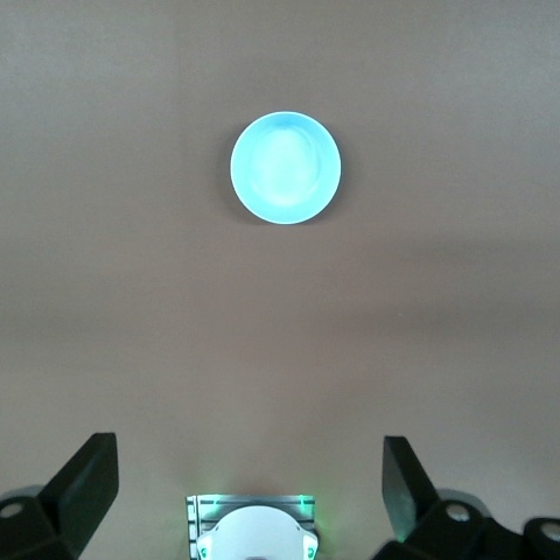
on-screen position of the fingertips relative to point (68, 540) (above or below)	above
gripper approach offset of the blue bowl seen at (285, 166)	387 millimeters
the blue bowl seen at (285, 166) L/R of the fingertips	right
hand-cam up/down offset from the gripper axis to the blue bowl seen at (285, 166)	152 millimeters up
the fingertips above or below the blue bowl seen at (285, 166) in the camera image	below
